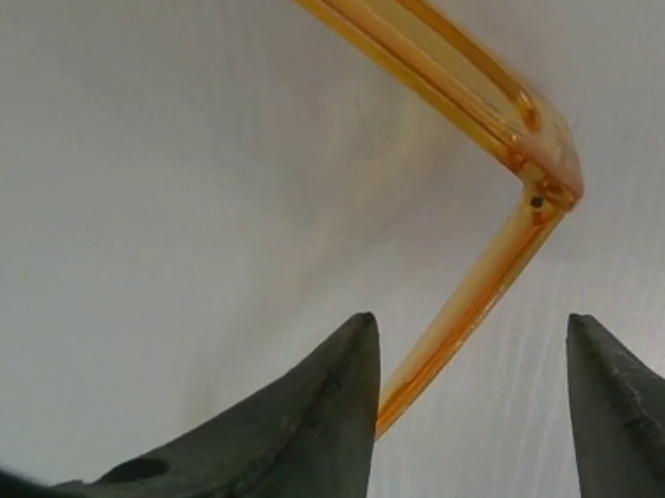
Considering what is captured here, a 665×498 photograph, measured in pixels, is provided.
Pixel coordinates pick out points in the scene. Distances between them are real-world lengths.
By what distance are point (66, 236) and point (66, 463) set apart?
0.076 m

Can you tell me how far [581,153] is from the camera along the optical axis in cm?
14.1

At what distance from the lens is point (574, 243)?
151 millimetres

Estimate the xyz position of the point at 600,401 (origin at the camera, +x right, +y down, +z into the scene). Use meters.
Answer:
(0.039, 0.022, 0.101)

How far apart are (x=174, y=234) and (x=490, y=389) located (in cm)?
8.3

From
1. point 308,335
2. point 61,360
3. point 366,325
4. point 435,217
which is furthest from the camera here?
point 61,360

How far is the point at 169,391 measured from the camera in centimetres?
19.9

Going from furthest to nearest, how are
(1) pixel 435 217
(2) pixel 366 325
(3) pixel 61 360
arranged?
(3) pixel 61 360
(1) pixel 435 217
(2) pixel 366 325

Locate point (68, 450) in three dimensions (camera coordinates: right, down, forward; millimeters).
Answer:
(-71, 55, 218)

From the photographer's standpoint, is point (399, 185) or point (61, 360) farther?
point (61, 360)

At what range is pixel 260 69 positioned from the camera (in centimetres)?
14.9

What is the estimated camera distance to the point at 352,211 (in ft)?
0.525

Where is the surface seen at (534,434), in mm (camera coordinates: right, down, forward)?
(52, 48, 180)

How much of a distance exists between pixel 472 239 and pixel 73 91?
0.288ft

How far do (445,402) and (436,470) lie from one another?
0.024m

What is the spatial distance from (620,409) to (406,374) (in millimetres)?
93

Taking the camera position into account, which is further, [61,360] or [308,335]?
[61,360]

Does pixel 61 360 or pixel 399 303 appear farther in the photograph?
pixel 61 360

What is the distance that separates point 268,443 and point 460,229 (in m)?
0.085

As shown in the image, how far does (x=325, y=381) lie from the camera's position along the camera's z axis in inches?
4.14

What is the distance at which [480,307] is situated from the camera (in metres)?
0.165

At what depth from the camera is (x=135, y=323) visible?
19.0 centimetres

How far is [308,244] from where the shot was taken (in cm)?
16.7
